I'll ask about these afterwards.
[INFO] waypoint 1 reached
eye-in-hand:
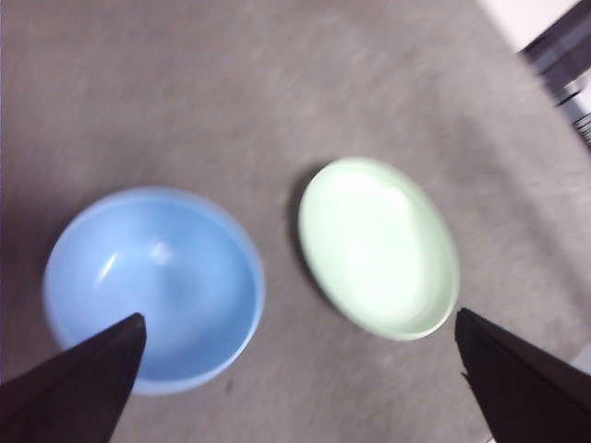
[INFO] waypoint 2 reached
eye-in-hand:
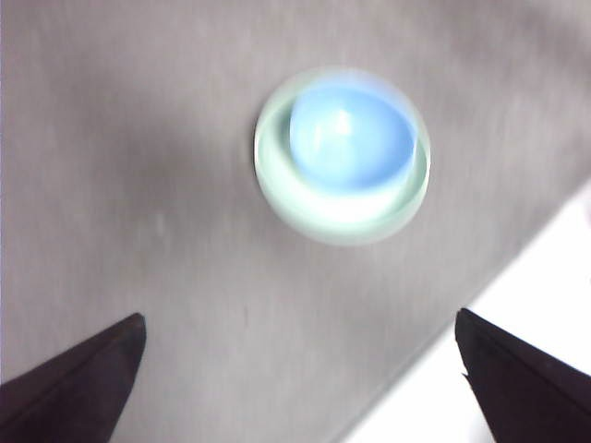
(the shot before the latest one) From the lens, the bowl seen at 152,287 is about 330 millimetres away.
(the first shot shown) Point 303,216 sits 402 millimetres from the camera.
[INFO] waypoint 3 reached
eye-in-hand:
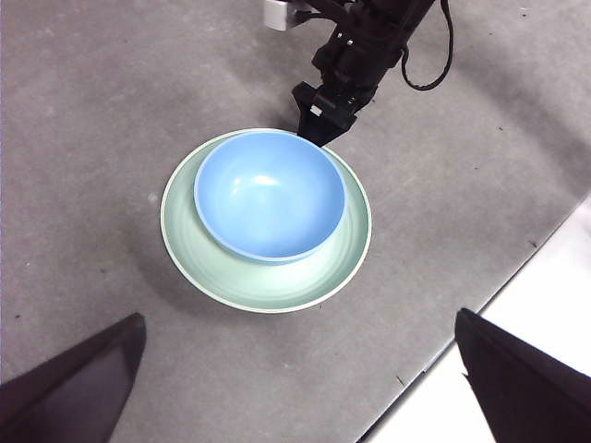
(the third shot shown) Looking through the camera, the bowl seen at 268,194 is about 428 millimetres away.
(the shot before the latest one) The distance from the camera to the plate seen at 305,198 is 465 millimetres.
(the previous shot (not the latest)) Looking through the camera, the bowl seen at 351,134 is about 490 millimetres away.
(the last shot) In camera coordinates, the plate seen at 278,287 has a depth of 373 millimetres.
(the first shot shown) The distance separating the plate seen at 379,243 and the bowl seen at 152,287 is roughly 240 millimetres.
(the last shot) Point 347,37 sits 364 millimetres from the camera.
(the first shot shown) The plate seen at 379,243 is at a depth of 458 millimetres.
